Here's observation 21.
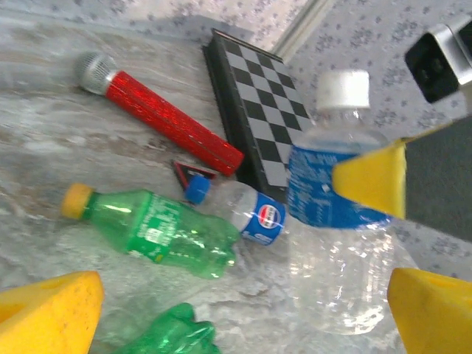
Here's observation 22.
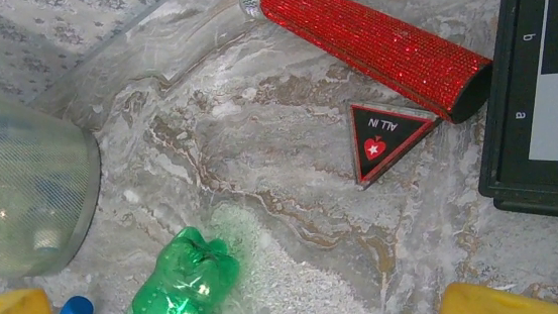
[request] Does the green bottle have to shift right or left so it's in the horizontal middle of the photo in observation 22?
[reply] right
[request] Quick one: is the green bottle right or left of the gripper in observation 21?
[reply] left
